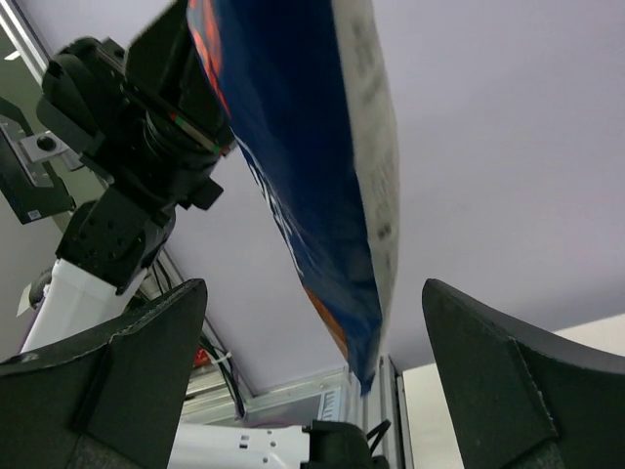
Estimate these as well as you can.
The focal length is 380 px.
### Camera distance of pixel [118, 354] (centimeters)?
About 8.5 centimeters from the camera.

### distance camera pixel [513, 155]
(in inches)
21.5 inches from the camera.

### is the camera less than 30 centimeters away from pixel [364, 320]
Yes.

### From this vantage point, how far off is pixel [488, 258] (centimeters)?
60.8 centimeters, roughly.

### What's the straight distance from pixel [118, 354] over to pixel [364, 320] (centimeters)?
6.7 centimeters or so.

